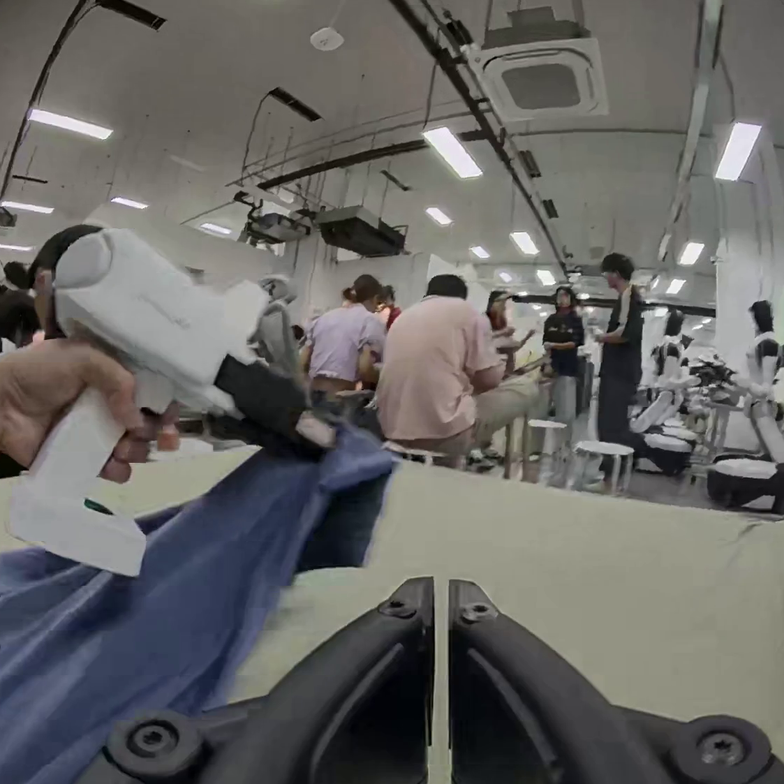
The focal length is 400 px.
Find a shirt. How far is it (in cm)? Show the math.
Pixel: (440, 341)
Endpoints: (430, 439), (454, 298)
Size in the image = sqrt((454 - 430)^2 + (439 - 298)^2) = 143 px
Real size ≈ 56.8 cm
Depth = focal length * real size / size in the image = 400 * 56.8 / 143 = 158.9 cm
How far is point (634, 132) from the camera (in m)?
4.666
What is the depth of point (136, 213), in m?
4.919
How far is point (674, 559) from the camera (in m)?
0.586
